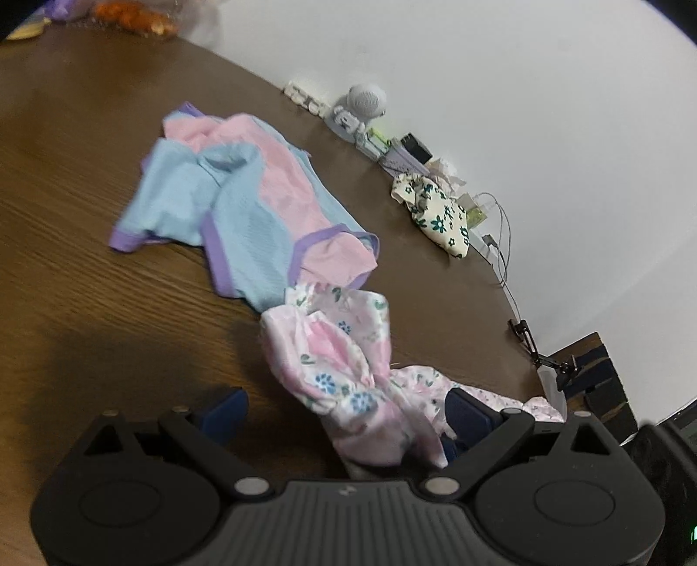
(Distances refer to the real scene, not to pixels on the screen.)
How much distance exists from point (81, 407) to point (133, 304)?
67mm

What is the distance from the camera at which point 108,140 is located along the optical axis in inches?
7.40

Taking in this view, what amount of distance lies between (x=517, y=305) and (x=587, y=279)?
0.32m

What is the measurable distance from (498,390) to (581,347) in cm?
77.9

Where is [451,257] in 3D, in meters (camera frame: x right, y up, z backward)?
(0.198, 0.110, -0.596)

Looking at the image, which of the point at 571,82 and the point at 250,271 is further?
the point at 571,82

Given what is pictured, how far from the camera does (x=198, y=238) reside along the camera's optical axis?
19.8 centimetres

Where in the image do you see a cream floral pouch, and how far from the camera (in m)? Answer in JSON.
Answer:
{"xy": [436, 208], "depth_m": 0.542}

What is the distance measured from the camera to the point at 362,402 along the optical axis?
15.3 cm

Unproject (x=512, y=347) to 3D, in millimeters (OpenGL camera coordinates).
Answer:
(321, -65, -577)

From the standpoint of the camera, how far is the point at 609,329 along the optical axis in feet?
3.50

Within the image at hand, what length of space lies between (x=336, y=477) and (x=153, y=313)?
14.6 cm

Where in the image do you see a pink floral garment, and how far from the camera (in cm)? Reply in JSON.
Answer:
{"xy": [344, 375], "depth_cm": 16.3}

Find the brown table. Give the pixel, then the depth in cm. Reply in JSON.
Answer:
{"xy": [87, 269], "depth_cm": 13.9}

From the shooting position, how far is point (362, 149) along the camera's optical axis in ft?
2.02

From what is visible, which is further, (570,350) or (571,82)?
(570,350)

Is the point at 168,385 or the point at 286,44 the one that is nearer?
the point at 168,385

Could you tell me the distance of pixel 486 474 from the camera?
6.2cm

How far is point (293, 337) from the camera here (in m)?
0.16

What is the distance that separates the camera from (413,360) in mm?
309
